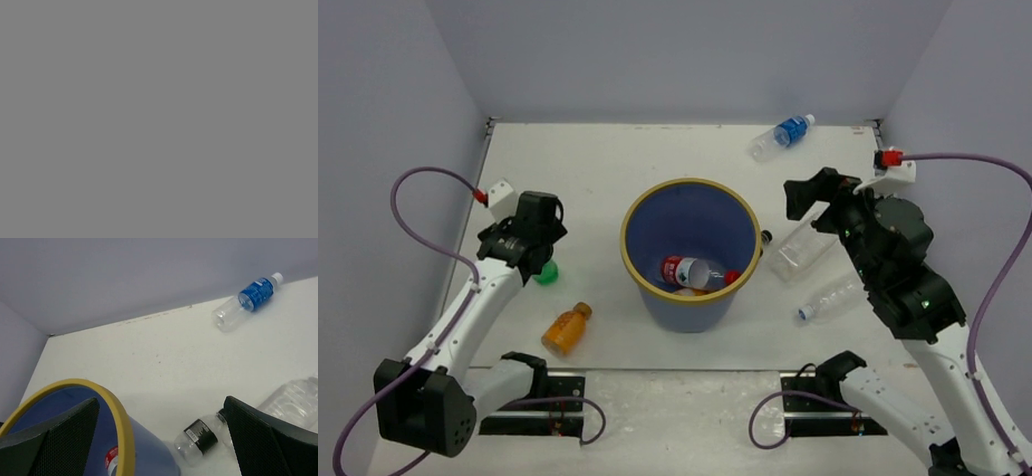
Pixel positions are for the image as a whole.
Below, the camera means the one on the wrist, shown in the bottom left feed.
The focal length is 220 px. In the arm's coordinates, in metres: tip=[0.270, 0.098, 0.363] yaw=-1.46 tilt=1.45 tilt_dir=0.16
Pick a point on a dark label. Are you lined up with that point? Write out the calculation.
Dark label: at (200, 436)
Spot straight below the gripper: (233, 468)
Error right in the picture ≈ -0.048 m
Error up in the picture ≈ 0.054 m
Picture right, in the arm's axes = (cos(yaw), sin(yaw)) = (cos(-1.46), sin(-1.46)) = (0.111, -0.994)
Picture up, in the arm's axes = (-sin(yaw), cos(yaw)) = (0.994, 0.111)
Move = error right × picture right + error up × picture up = -0.048 × (0.111, -0.994) + 0.054 × (0.994, 0.111) = (0.048, 0.054) m
Target = tip + move = (0.270, 0.098) + (0.048, 0.054) = (0.318, 0.152) m
Distance to move = √(0.048² + 0.054²) = 0.072 m
Lined up (within 0.02 m)? 0.072 ≥ 0.02, so no
